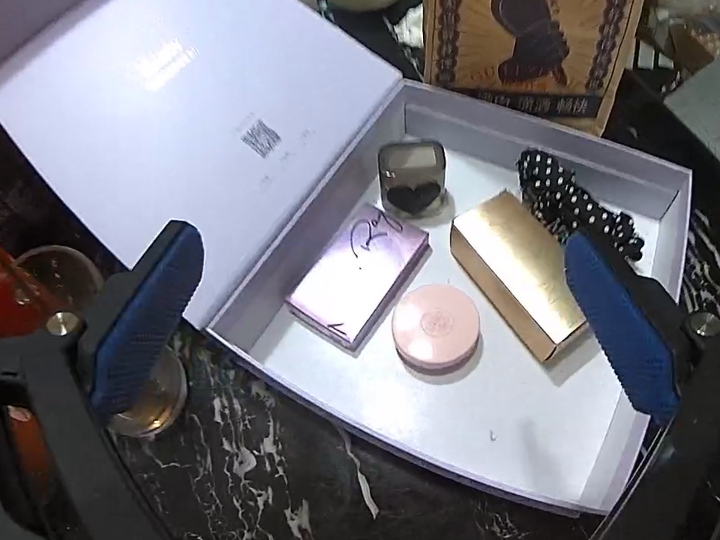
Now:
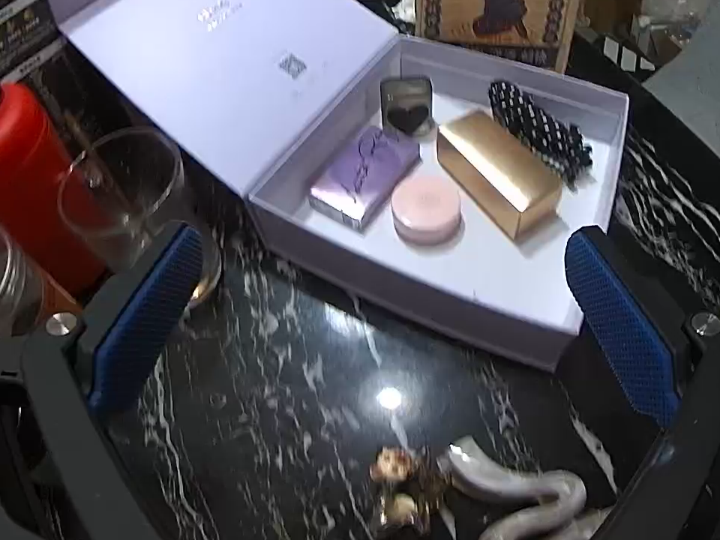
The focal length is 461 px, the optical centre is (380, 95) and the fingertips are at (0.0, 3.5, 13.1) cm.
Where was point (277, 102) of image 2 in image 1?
[243, 190]
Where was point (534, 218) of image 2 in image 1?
[570, 340]
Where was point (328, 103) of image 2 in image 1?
[309, 189]
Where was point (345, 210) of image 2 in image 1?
[332, 325]
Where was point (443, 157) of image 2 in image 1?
[458, 251]
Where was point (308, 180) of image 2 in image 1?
[286, 286]
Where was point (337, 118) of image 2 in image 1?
[321, 205]
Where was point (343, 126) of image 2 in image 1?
[329, 210]
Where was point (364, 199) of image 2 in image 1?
[357, 311]
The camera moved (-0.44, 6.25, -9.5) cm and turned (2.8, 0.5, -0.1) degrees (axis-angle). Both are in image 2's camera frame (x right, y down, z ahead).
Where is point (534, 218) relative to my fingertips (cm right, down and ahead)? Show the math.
Match in image 1: (570, 340)
Lens distortion: too large to triangulate
Depth ≈ 30.8 cm
Right of the camera ≈ 11.0 cm
Down from the camera ≈ 8.8 cm
Offset = (right, down, depth) − fingertips = (11.0, 8.8, 30.8) − (0.0, 3.5, 13.1) = (11.0, 5.3, 17.7) cm
Between the fingers? no
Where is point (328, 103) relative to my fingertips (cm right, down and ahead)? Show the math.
Match in image 1: (309, 189)
Lens distortion: small
Without the rotation = (309, 189) rotated by (-2.8, -0.5, 0.1) degrees = (304, 213)
Disparity in y = 213 − 103 = 110 px
Pixels from centre = 213 − 95 = 118 px
Depth = (focal length × move down − pixels from centre × move ahead) ÷ disparity = (461 × 6.25 − 118 × (-9.5)) ÷ 110 = (2881.25 − (-1121)) ÷ 110 = 4002.25 ÷ 110 = 36.4 cm
Right of the camera = (x − centre x) × depth ÷ focal length = (328 − 380) × 36.4 ÷ 461 = -4.1 cm
Down from the camera = (y − centre y) × depth ÷ focal length = (103 − 95) × 36.4 ÷ 461 = 0.6 cm
Offset = (right, down, depth) − fingertips = (-4.1, 0.6, 36.4) − (0.0, 3.5, 13.1) = (-4.1, -2.9, 23.3) cm
Between the fingers? no
